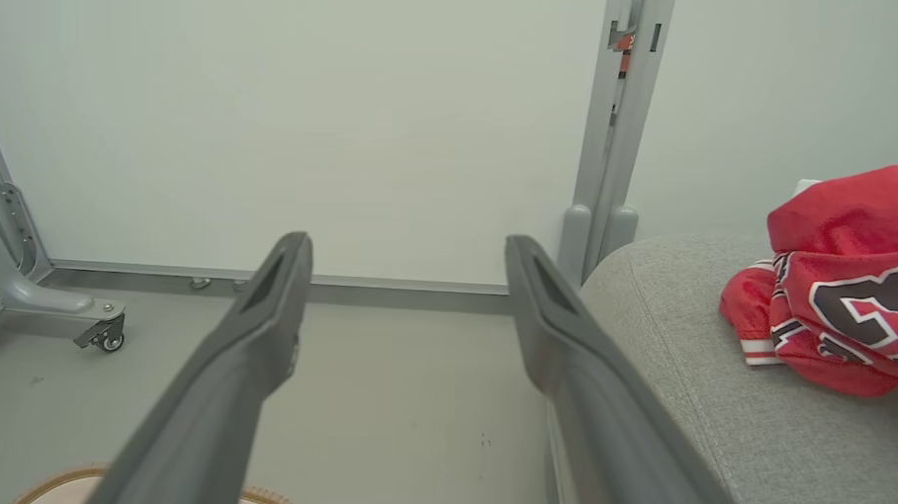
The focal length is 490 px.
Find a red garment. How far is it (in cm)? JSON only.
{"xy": [881, 304], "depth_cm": 23.5}
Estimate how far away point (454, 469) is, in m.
0.587
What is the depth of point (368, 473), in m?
0.584
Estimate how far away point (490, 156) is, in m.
0.693
